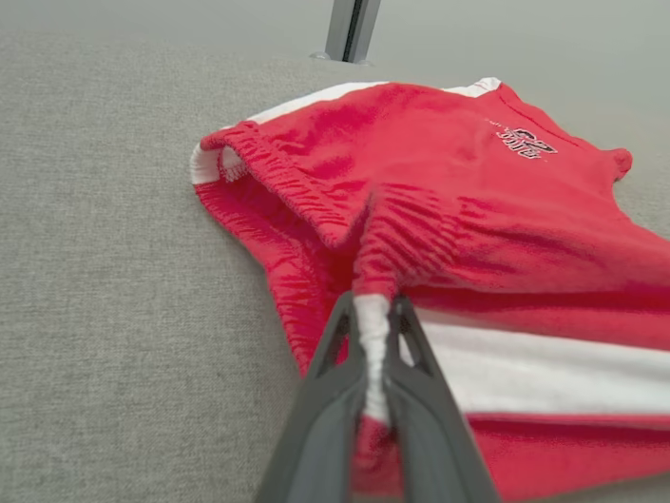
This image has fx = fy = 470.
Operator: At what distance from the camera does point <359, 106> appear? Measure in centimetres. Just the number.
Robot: 29.4
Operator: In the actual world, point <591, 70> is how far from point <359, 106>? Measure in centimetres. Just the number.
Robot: 72.7
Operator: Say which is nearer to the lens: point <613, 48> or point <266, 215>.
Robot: point <266, 215>
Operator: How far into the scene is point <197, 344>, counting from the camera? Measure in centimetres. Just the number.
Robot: 18.0
